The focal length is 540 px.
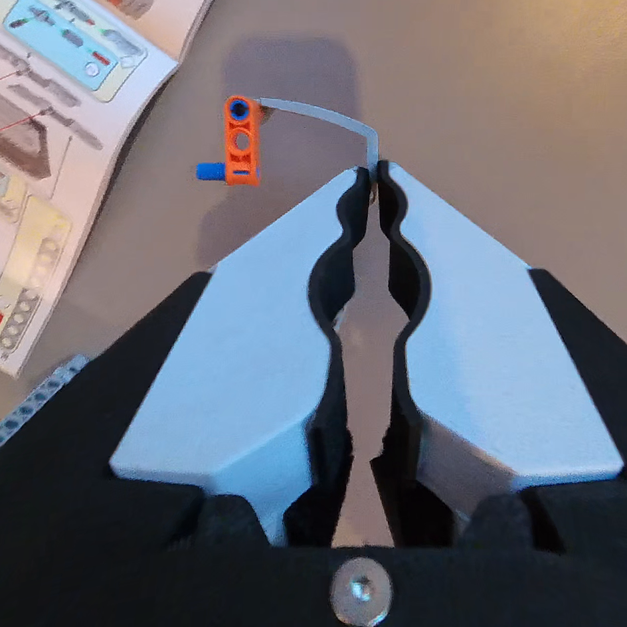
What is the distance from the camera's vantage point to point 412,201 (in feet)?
0.363

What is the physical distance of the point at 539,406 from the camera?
7.2 centimetres

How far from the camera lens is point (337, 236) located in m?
0.104

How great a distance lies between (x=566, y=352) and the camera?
0.078 metres

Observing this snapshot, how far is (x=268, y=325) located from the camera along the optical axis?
0.289 feet

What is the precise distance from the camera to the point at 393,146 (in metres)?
0.188

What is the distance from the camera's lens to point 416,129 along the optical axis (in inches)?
7.17

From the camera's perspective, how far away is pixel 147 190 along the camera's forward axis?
0.221 meters

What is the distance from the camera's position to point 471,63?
0.545ft

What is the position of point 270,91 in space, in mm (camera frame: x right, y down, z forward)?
(-16, -83, 188)
